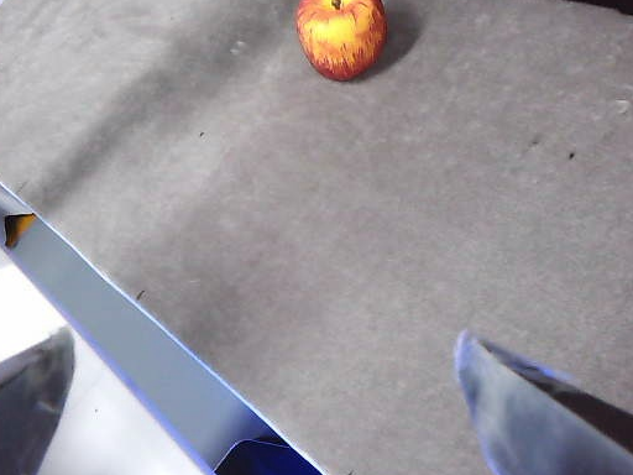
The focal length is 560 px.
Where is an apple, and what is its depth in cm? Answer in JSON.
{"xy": [340, 21], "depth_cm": 41.2}
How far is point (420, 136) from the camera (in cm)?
41.1
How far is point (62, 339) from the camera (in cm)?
12.5
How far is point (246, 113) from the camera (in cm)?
49.4
